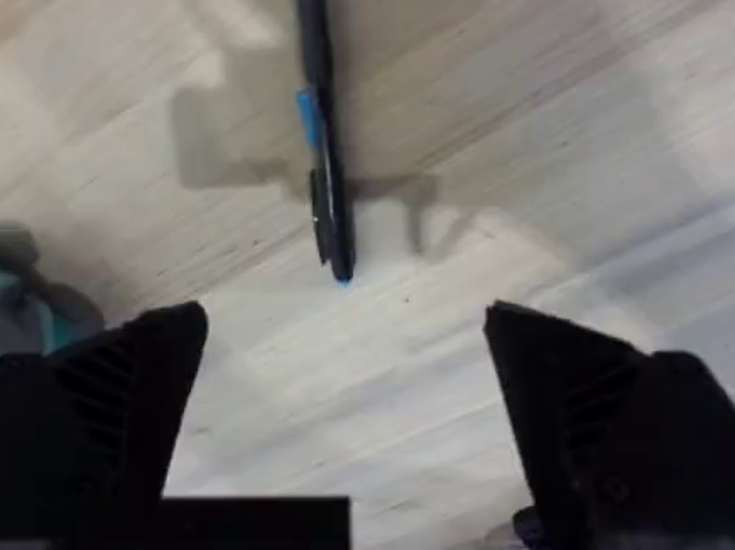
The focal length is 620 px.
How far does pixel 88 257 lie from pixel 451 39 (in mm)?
191

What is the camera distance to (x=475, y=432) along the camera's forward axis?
14.24 inches

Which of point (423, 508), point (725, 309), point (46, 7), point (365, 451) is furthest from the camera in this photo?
point (423, 508)

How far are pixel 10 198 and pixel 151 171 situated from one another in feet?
0.220

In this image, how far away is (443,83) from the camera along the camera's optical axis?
247 millimetres

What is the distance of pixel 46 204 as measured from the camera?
273mm

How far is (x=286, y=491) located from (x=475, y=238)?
21.1 centimetres

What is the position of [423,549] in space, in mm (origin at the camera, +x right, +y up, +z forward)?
(38, -190, 429)

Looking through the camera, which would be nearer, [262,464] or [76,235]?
[76,235]

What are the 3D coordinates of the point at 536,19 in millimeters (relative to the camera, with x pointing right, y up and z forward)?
(63, 96, 234)

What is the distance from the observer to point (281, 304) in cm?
30.7

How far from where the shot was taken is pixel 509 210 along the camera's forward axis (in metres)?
0.279

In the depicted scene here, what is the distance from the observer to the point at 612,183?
10.73 inches

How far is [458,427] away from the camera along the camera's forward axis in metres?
0.360

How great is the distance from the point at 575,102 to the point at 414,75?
66 millimetres

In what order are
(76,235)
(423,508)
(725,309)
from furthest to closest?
1. (423,508)
2. (725,309)
3. (76,235)

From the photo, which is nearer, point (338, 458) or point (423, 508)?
point (338, 458)

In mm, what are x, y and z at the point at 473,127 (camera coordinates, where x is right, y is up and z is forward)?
(44, 61, 257)

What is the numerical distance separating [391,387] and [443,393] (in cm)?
3.0

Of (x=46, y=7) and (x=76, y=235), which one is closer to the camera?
(x=46, y=7)

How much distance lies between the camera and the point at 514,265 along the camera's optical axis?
0.972 feet

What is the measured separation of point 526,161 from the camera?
266 mm

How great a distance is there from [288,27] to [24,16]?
0.100m
